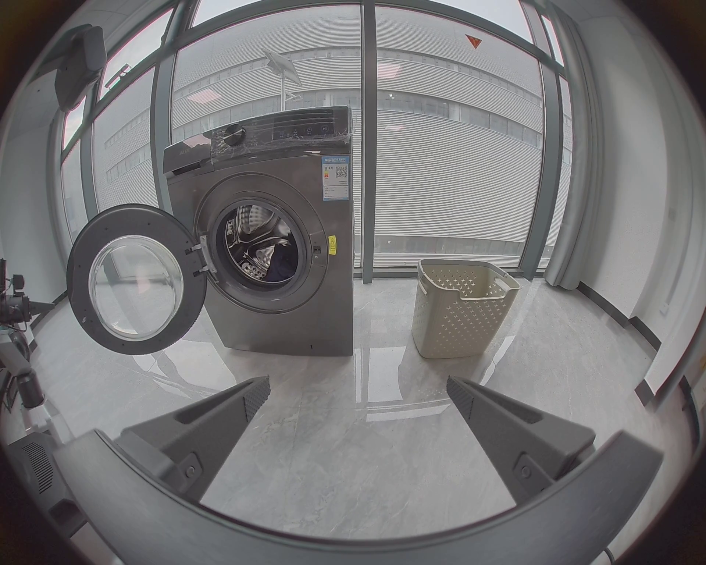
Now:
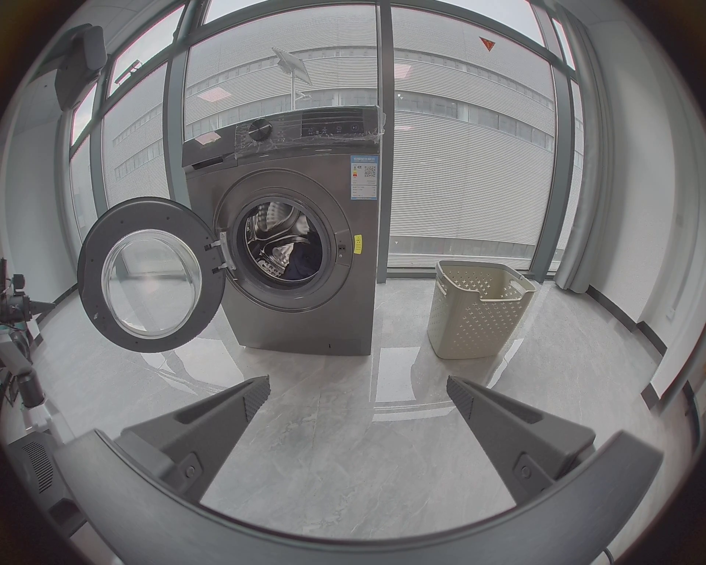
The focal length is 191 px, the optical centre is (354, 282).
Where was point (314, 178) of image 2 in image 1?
[287, 181]
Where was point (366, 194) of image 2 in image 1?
[338, 195]
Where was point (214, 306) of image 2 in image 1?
[197, 309]
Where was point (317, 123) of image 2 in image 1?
[289, 125]
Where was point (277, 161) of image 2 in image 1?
[251, 165]
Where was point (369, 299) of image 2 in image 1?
[347, 299]
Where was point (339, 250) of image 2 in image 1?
[315, 251]
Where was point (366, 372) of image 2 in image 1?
[348, 372]
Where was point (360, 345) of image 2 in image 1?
[342, 346]
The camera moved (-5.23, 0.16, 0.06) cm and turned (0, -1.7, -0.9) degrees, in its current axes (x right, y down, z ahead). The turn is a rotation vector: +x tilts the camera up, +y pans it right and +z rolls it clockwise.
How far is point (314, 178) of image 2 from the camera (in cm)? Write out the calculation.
Same point in image 1: (287, 181)
Lens distortion: too large to triangulate
Estimated depth ≈ 43.6 cm
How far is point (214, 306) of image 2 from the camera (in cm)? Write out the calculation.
Same point in image 1: (197, 309)
Lens distortion: too large to triangulate
Estimated depth ≈ 53.2 cm
